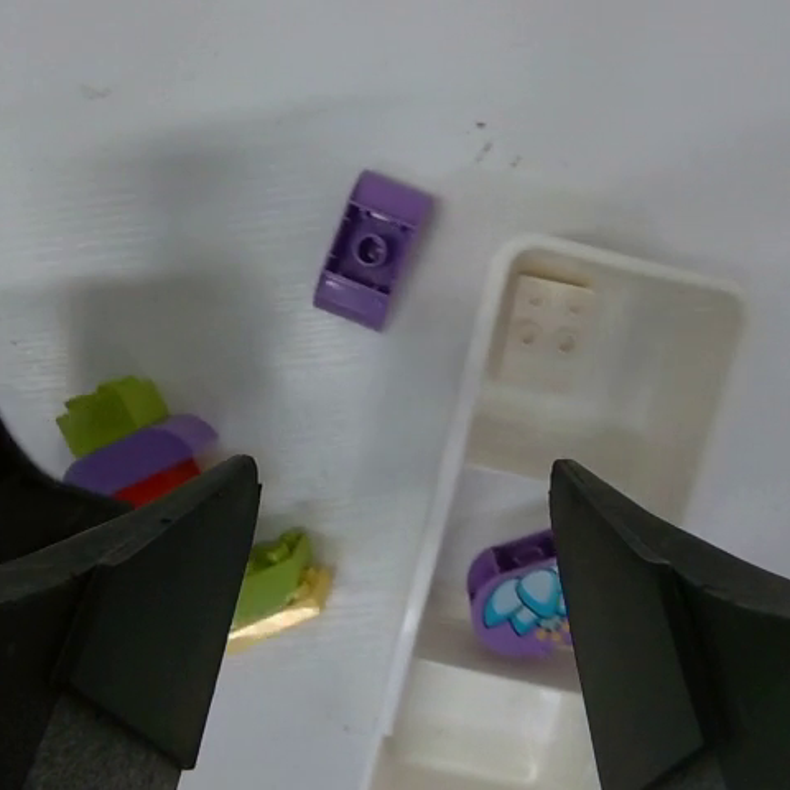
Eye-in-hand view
Centering the tool tip on the loose purple brick @ (x=374, y=250) calls for a sideways translation of 0.7 in to the left.
To grasp the smaller tray @ (x=621, y=262), the jaws have to slide right.
The smaller tray @ (x=621, y=262) lies at roughly 10.1 in from the camera.
The approach-axis offset between the TCP and the loose purple brick @ (x=374, y=250) is 5.3 in.
